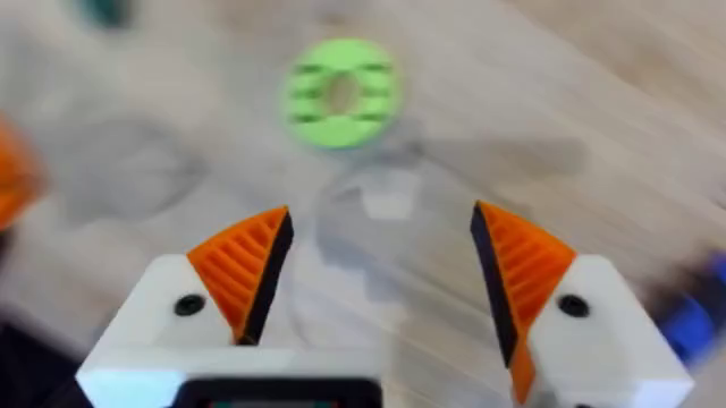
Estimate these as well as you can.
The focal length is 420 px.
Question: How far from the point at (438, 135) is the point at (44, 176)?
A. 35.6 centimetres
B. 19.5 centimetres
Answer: A

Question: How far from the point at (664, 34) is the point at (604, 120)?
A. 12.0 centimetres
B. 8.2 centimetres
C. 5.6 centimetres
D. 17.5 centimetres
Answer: B

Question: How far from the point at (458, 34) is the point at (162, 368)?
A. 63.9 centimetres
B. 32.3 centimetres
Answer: B

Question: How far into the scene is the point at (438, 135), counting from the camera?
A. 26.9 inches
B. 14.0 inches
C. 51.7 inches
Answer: B

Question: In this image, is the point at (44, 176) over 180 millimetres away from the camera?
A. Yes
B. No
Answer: A

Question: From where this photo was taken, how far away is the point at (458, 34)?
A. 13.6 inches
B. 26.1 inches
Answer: A

